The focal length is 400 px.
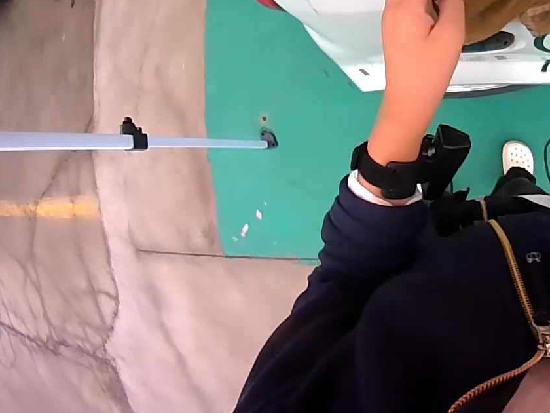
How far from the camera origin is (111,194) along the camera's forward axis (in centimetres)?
212.4

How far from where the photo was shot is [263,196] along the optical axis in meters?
1.658

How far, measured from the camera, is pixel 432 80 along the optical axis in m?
0.272

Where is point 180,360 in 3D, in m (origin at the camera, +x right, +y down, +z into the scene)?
(-0.564, 0.820, 2.060)

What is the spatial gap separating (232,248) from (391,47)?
5.035ft

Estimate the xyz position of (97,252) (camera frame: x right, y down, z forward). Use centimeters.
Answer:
(-109.2, 28.5, 225.4)

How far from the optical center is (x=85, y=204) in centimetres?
223.7

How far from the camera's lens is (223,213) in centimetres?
174.4

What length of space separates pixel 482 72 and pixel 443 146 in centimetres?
69.2

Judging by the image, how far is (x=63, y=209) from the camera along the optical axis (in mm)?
2359

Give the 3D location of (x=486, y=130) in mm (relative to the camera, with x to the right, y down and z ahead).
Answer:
(687, -247, 1172)

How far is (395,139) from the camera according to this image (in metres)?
0.308

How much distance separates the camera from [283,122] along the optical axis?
1536 mm

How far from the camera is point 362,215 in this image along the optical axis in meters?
0.342
